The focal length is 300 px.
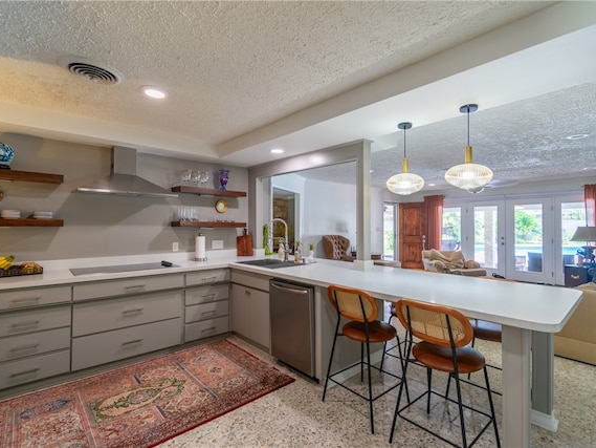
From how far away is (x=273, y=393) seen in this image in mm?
2341

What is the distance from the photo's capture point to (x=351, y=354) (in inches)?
103

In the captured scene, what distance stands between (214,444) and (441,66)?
266 cm

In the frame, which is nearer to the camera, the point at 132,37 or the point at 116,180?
the point at 132,37

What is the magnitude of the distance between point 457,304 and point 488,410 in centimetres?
110

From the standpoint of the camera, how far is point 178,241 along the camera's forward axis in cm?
378

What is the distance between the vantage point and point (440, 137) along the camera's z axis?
11.5ft

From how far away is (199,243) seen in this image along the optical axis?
3.72 meters

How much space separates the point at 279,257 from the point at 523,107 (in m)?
3.01

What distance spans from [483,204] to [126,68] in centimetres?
825

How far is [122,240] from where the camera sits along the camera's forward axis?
133 inches

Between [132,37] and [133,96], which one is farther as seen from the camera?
[133,96]

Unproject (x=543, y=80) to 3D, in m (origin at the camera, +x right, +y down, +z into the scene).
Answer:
(1.44, -0.84, 1.67)

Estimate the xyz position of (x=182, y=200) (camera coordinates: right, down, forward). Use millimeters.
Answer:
(-1450, -292, 3807)

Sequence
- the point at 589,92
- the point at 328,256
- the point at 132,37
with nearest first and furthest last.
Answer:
1. the point at 132,37
2. the point at 589,92
3. the point at 328,256

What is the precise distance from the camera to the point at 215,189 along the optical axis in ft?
13.0

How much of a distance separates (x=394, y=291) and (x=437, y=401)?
1015mm

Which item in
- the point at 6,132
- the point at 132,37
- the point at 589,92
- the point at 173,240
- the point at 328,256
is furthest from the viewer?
the point at 328,256

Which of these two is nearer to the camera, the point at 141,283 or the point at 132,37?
the point at 132,37

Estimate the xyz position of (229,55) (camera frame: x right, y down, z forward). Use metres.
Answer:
(-0.41, -1.02, 1.81)

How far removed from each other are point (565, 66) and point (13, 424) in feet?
13.1

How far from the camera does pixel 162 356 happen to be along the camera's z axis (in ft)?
9.96

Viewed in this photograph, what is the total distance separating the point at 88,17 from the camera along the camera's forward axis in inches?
59.6
